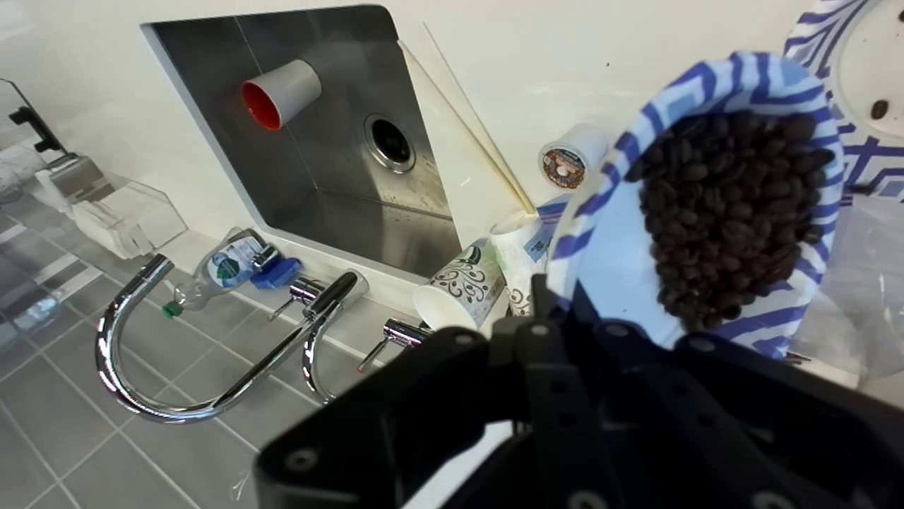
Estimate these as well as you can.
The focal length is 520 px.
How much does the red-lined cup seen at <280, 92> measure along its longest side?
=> About 0.132 m
